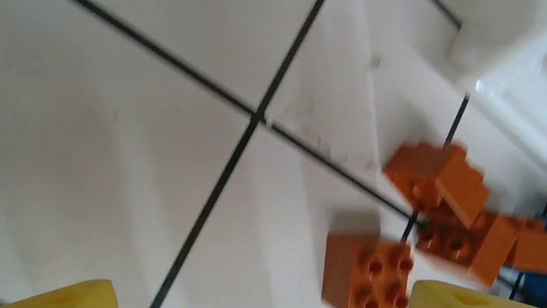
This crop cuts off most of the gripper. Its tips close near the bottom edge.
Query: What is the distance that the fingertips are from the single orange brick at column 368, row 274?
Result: around 0.078 m
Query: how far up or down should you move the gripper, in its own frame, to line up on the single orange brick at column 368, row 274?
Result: down by 0.040 m
